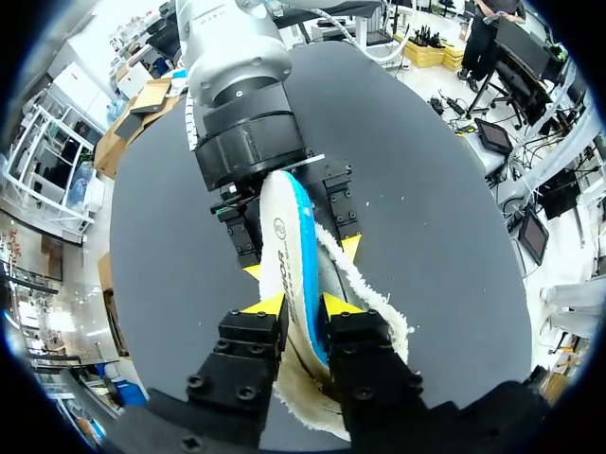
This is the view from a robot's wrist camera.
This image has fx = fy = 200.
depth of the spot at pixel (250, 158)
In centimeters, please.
Roughly 9.0 centimeters from the viewpoint.
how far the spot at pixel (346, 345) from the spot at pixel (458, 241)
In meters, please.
Roughly 0.206 meters.
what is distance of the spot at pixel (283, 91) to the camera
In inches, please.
Close to 4.8 inches.
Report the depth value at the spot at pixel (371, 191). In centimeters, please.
Around 22.1 centimeters.
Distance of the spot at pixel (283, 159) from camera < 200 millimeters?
yep
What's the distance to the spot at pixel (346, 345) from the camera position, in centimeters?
Around 6.9 centimeters.
